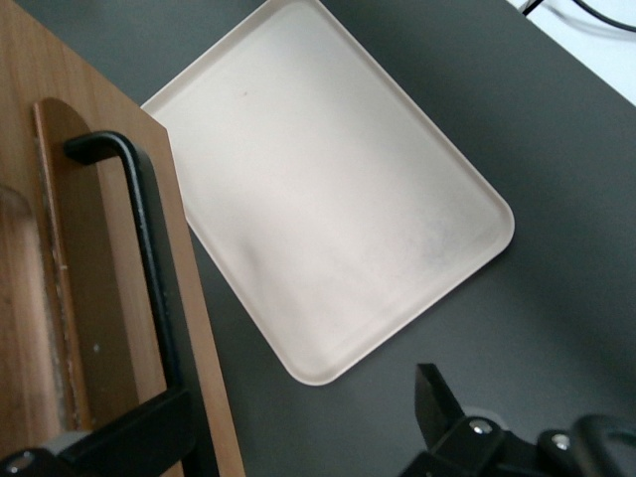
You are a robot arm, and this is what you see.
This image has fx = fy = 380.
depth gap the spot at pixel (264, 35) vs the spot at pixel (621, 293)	98 mm
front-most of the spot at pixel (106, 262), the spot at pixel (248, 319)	the spot at pixel (106, 262)
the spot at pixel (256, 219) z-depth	419 mm
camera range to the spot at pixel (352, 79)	420 mm
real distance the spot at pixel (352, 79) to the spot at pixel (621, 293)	339 mm
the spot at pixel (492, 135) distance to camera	387 mm
